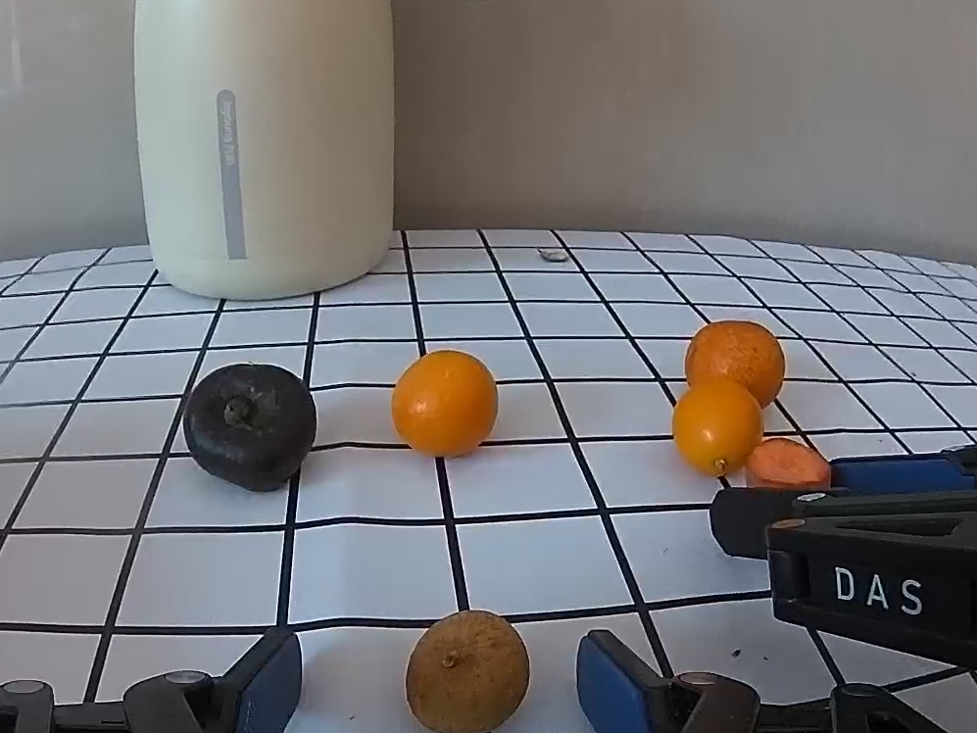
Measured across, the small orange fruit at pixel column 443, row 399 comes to 33 millimeters.
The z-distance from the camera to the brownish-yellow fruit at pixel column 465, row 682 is 145 millimeters.
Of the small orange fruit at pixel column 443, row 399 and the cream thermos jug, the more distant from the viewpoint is the cream thermos jug.
